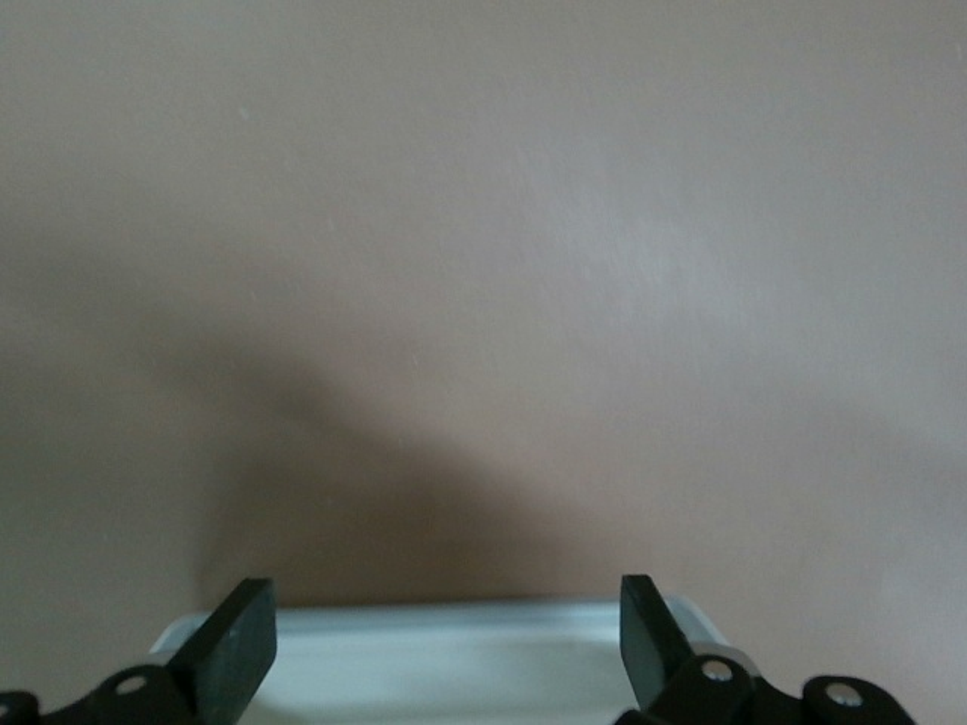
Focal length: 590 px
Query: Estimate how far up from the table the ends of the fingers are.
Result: To bring its tips level with the table, the hand must descend 152mm.
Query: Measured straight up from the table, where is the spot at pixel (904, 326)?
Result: Relative to the table, the height of the spot at pixel (904, 326) is 0mm.
